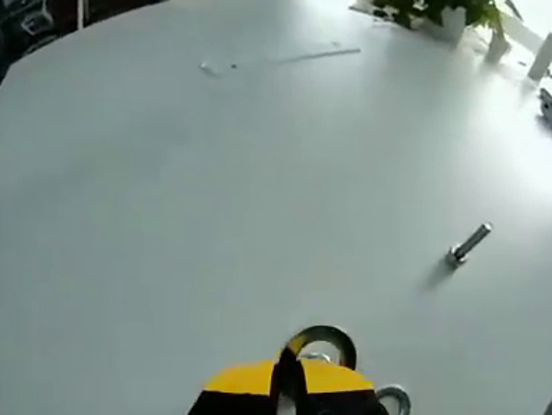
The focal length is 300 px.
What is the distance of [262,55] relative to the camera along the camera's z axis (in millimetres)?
445

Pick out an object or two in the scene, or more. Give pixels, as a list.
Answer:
- washer (322,345)

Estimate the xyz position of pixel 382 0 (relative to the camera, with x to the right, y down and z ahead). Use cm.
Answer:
(28.1, -57.1, 62.2)

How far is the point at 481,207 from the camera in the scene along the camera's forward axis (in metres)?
0.280

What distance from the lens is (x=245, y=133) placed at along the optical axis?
0.319 m

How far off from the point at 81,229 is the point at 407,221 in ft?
1.016

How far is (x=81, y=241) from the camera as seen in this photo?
0.749ft

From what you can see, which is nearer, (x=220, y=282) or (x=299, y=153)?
(x=220, y=282)

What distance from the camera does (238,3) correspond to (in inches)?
26.08

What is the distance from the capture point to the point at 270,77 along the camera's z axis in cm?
39.7

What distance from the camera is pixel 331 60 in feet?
1.472

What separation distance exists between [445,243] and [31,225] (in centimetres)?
42.2

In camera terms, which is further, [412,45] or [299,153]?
[412,45]

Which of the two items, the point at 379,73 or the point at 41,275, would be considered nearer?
the point at 41,275

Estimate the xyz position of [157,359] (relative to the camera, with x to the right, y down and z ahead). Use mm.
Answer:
(-85, 106, 177)

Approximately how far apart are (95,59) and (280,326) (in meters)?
0.591

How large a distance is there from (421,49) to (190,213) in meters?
0.644

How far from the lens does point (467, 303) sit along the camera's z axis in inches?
8.33
